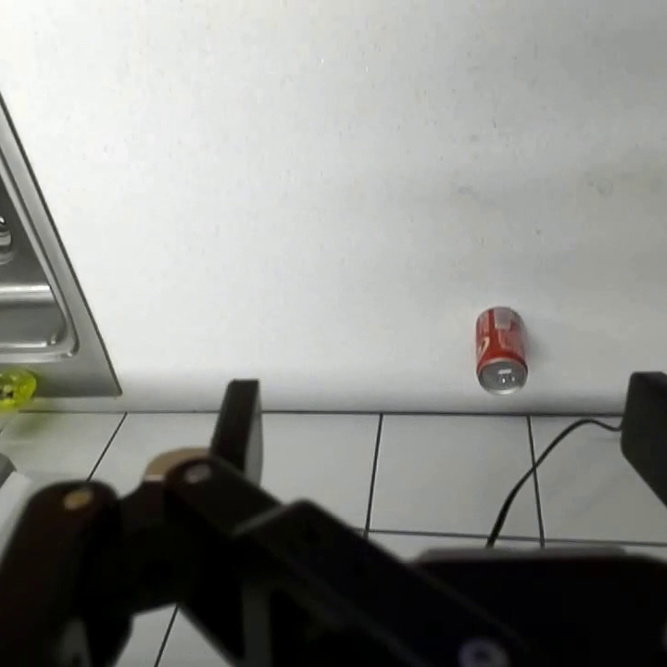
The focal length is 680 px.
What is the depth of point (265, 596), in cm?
9.4
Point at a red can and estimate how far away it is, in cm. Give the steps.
Pixel: (501, 348)
Opposite edges: (502, 307), (502, 394)
Apparent span = 394 − 307 = 87 px
Physical span ≈ 10.6 cm
Depth = focal length × physical span ÷ apparent span = 680 × 10.6 ÷ 87 = 82.9 cm
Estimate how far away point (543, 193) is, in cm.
72.7
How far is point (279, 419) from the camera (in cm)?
96.7
